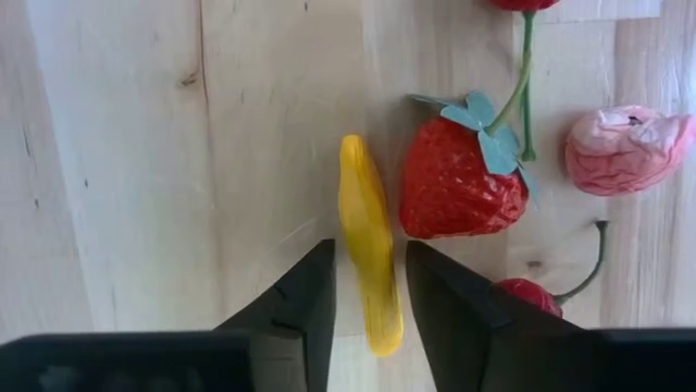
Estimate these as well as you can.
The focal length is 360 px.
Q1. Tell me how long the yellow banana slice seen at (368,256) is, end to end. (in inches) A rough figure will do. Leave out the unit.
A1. 3

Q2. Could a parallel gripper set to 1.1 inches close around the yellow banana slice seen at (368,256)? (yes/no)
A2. yes

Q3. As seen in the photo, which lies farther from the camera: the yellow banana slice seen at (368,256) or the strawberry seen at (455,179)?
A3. yellow banana slice

